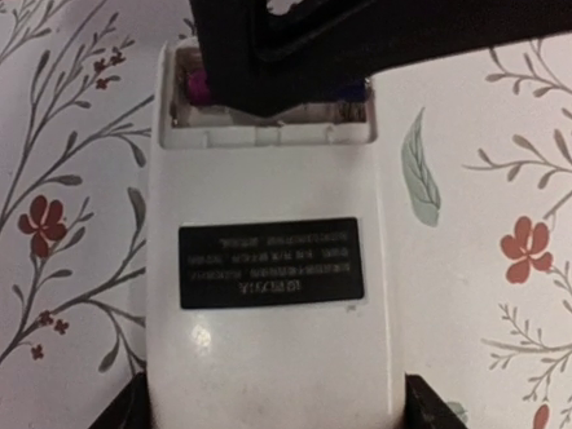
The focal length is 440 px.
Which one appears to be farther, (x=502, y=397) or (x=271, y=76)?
(x=502, y=397)

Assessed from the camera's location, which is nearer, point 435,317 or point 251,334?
point 251,334

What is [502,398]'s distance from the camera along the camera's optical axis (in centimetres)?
10.3

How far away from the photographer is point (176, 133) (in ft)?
0.309

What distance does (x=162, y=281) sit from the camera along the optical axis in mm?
87

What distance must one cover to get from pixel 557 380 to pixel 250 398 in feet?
0.287

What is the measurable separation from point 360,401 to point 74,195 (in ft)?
0.280

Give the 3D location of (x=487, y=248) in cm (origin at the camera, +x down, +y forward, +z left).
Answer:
(1.0, 11.0, -5.4)

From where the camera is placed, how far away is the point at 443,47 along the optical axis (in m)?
0.060

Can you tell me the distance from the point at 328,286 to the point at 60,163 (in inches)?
3.05

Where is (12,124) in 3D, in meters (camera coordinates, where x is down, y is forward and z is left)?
(-0.025, 0.109, 0.079)

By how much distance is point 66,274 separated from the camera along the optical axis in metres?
0.104

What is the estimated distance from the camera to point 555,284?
0.109m

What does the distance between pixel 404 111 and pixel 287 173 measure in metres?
0.044

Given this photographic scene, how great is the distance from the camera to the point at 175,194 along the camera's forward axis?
0.091 metres

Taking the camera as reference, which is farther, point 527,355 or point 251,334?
point 527,355

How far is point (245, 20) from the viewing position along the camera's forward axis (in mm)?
68

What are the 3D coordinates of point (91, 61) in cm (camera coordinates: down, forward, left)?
(-4.3, 11.3, 5.6)

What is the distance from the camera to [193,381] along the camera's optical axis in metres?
0.082

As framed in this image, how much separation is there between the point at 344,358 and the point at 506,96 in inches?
3.54

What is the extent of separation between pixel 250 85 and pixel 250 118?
1.4 centimetres
